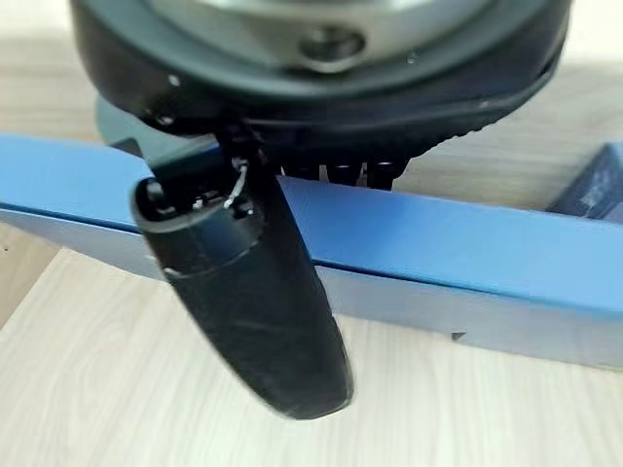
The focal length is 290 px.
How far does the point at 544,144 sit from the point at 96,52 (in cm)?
17.9

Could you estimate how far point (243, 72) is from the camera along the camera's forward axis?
0.047m

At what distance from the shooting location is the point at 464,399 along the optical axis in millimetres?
244

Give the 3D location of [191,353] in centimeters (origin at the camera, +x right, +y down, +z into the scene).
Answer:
(-10.8, 10.1, 27.4)

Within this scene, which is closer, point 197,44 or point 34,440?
point 197,44

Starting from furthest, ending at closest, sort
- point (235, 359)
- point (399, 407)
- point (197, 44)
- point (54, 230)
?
point (399, 407) > point (54, 230) > point (235, 359) > point (197, 44)

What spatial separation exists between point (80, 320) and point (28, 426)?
0.095 meters

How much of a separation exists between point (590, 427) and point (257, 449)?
26.4 centimetres

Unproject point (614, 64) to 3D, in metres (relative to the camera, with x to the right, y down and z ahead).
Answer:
(0.119, -0.070, 0.113)

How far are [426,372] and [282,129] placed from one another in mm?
262

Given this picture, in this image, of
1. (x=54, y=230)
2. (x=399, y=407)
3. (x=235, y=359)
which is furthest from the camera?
(x=399, y=407)

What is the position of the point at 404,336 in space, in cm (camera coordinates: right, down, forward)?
(8.7, 8.4, 27.0)

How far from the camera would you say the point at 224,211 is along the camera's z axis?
5.3 cm

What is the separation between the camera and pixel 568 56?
0.114 metres

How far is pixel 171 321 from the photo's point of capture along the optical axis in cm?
29.2

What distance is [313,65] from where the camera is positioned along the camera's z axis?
0.154ft

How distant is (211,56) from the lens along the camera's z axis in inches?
1.80

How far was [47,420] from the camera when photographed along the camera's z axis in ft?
0.846

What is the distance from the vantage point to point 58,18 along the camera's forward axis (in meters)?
0.131

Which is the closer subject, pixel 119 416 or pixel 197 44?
pixel 197 44

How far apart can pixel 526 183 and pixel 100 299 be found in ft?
1.237

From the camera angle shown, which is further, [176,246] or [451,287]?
[451,287]

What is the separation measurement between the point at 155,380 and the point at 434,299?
264 millimetres
